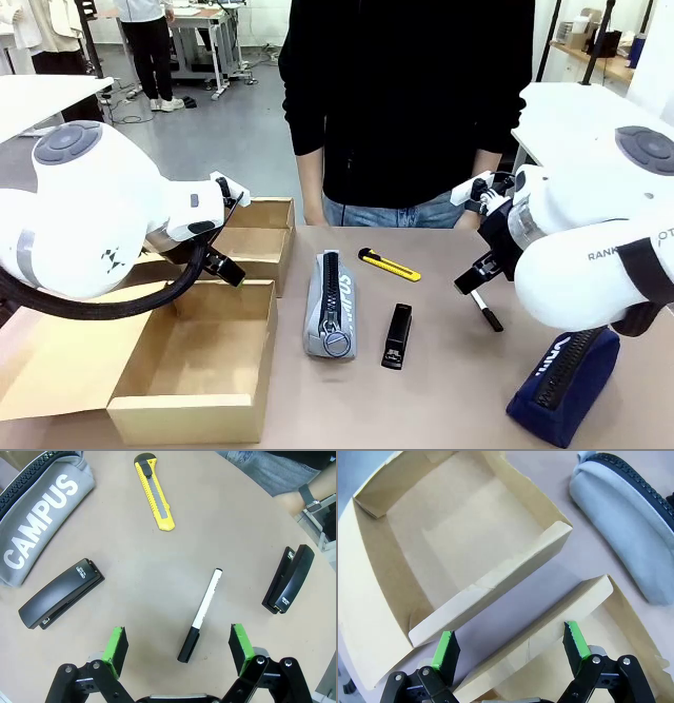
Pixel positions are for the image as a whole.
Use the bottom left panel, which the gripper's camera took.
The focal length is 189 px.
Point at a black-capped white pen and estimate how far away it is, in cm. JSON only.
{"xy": [202, 614], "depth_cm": 25.2}
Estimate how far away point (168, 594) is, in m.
0.253
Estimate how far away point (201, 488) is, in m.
0.279
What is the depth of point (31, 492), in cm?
17.7
